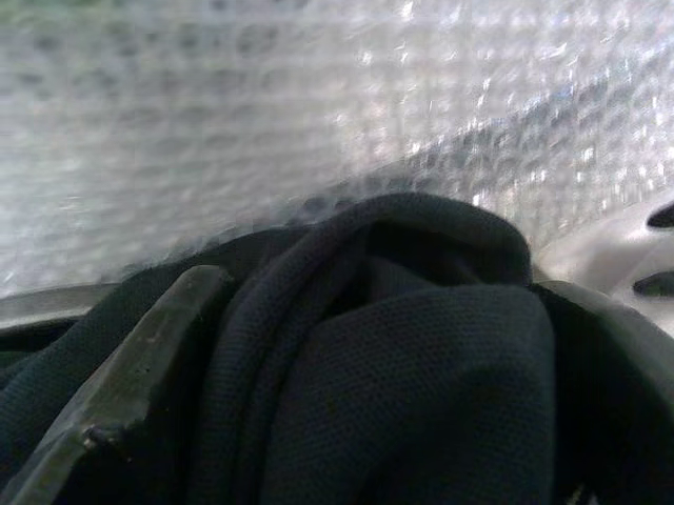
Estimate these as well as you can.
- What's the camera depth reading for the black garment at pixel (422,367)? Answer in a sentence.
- In this image, the depth of the black garment at pixel (422,367) is roughly 2.4 in.
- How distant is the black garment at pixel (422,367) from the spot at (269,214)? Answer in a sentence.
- The real-world distance between the spot at (269,214) and the black garment at pixel (422,367) is approximately 2.7 in.
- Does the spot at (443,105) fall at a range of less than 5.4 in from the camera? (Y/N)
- Y
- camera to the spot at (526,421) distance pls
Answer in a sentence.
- The distance between the lens and the spot at (526,421) is 2.4 in.
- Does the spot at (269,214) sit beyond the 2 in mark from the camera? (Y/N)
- Y
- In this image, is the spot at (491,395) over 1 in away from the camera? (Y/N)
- Y
